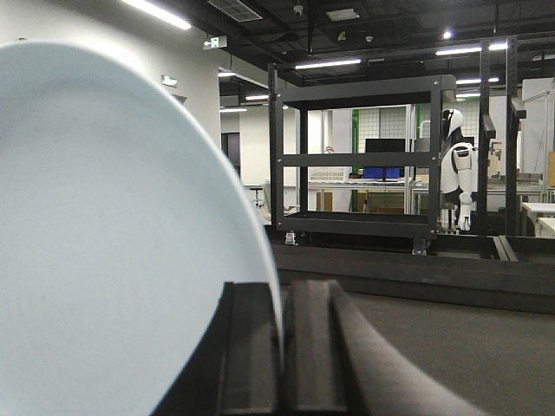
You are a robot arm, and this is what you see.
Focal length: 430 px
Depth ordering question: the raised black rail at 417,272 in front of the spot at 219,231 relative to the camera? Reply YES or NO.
NO
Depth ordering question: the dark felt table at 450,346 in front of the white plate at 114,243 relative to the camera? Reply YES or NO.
NO
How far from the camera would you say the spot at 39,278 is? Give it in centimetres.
Around 16 centimetres
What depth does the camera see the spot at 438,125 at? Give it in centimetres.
Around 149 centimetres
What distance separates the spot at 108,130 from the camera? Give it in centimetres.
Around 15 centimetres
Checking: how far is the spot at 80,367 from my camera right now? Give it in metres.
Around 0.15 metres
